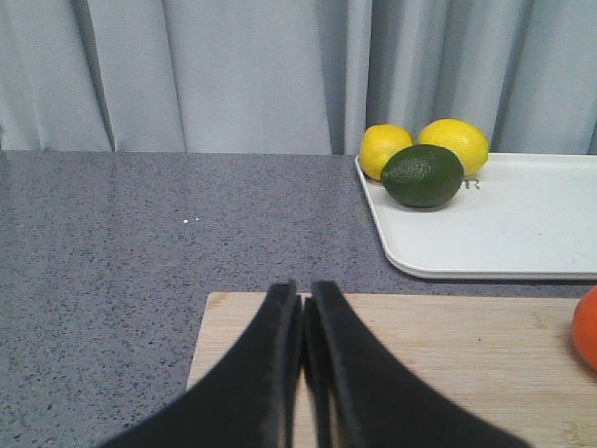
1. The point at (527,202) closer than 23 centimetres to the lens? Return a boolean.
False
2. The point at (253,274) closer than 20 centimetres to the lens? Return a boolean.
False
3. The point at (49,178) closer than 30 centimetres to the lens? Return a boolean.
False
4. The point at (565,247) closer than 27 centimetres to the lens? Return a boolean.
False
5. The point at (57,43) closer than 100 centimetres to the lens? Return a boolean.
True
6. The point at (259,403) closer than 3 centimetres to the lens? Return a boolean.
False
